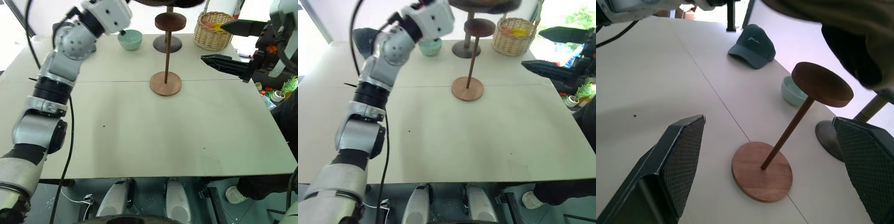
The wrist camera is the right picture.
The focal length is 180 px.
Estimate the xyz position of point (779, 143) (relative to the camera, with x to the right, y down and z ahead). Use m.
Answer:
(0.068, 0.058, 0.335)

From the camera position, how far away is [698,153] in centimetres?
9.2

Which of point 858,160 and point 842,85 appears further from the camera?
point 842,85

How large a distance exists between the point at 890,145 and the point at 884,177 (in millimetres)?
12

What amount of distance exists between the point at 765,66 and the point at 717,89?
0.317 meters

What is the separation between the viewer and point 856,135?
8.1cm

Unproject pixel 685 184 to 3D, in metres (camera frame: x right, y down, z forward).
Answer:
(-0.023, 0.030, 0.074)

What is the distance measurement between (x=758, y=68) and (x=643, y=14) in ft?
1.716

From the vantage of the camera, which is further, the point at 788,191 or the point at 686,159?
the point at 788,191

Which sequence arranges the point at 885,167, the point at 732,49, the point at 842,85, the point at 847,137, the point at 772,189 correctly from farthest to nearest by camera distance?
1. the point at 732,49
2. the point at 772,189
3. the point at 842,85
4. the point at 847,137
5. the point at 885,167

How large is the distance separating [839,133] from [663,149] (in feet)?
0.283

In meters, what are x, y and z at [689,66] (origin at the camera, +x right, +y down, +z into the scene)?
(-0.176, -0.150, 0.612)

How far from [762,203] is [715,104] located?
28.1 cm

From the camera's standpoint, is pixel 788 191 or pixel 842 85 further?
pixel 788 191

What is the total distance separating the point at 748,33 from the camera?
0.759 m

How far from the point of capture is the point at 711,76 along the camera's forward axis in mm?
609

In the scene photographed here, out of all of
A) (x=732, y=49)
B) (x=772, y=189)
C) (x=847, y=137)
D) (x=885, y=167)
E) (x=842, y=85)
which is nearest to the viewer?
(x=885, y=167)

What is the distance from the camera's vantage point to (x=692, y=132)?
8.3 cm

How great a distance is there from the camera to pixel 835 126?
4.04 inches

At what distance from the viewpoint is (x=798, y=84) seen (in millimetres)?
243

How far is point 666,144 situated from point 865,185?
81 mm

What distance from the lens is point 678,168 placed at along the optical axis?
0.222ft

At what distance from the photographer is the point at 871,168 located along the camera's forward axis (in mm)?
71
